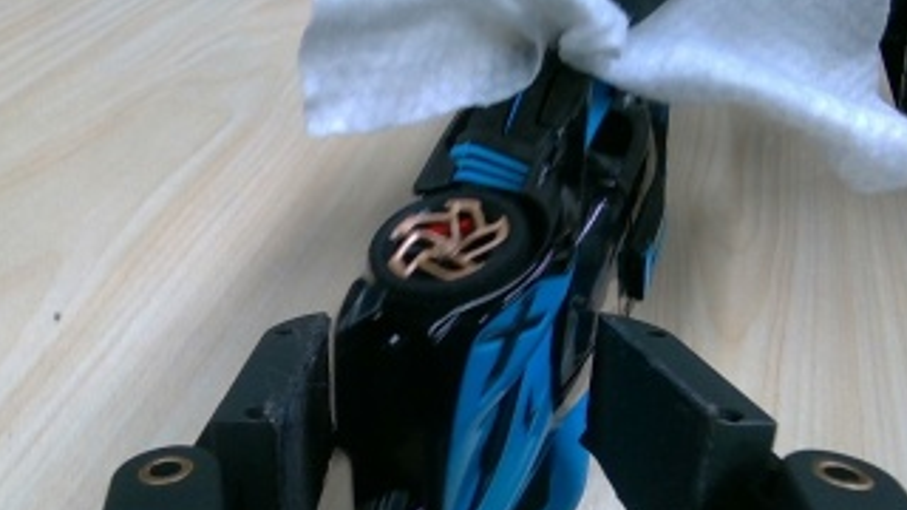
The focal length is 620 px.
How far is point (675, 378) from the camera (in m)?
0.07
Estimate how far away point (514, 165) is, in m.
0.10
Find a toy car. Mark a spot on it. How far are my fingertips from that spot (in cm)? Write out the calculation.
Where the fingertips would meet: at (460, 361), depth: about 11.4 cm
Toy car: at (531, 219), depth: about 9.2 cm
Ahead = object depth - fingertip depth = 9.2 - 11.4 = -2.2 cm
Right of the fingertips: about 0.9 cm
Down from the fingertips: about -2.2 cm
Total distance = sqrt(ahead^2 + right^2 + down^2) = sqrt((-2.2)^2 + 0.9^2 + (-2.2)^2) = 3.2 cm
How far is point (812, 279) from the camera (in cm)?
18.6
